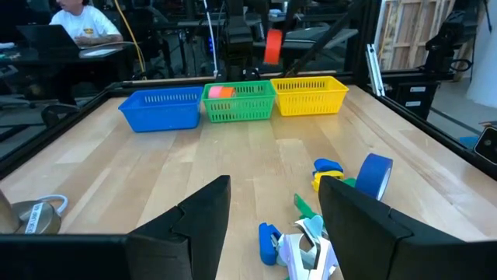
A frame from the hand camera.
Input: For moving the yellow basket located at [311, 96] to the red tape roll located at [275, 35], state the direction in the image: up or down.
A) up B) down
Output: A) up
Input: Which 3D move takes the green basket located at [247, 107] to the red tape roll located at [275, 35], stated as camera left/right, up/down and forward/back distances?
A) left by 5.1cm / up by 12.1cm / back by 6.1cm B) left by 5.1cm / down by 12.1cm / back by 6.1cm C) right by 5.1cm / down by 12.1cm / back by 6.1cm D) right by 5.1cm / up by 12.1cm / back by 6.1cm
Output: D) right by 5.1cm / up by 12.1cm / back by 6.1cm
